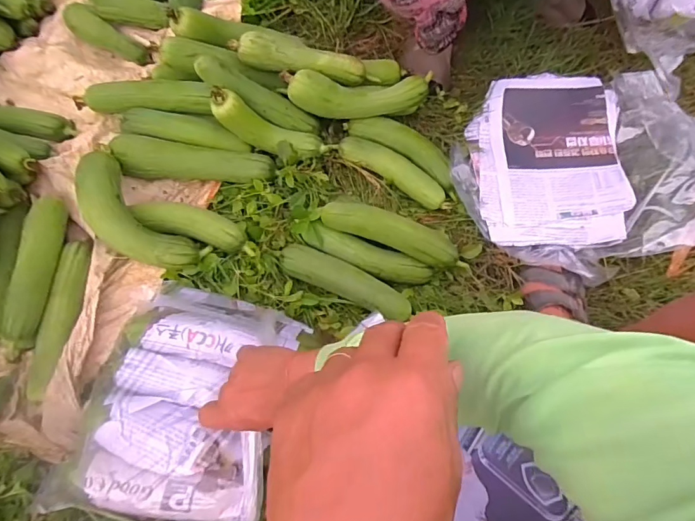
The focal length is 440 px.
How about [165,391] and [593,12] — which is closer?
[165,391]

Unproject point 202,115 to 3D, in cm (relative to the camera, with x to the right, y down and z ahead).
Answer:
(-25.0, -25.1, 76.7)

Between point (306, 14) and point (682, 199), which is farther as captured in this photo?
point (306, 14)

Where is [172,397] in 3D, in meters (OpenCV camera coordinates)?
(-0.210, 0.165, 0.548)

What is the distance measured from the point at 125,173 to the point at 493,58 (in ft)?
2.36

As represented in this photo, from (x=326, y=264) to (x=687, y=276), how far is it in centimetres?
57.5

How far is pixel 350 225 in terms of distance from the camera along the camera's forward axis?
0.72m

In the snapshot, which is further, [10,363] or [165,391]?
[10,363]

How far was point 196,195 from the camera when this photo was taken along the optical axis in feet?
2.63

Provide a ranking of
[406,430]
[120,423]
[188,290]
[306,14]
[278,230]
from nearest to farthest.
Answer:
[406,430] → [120,423] → [188,290] → [278,230] → [306,14]

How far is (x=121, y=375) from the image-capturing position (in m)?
0.55

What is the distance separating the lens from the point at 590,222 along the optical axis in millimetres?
733

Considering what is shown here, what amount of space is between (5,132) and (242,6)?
46.4 cm

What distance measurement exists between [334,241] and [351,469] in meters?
0.56

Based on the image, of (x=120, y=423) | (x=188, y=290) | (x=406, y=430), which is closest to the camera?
(x=406, y=430)

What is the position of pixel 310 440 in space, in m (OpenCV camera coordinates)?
(-0.016, 0.076, 0.191)

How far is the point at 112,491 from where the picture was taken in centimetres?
50.7

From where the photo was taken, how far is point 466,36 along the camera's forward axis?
891 millimetres

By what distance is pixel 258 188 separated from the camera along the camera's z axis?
0.72 meters

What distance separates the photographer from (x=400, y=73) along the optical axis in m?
0.85

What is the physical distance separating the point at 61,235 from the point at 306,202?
0.42 m

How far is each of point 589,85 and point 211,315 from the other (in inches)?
29.99

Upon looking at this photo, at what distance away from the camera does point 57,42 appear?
853 millimetres
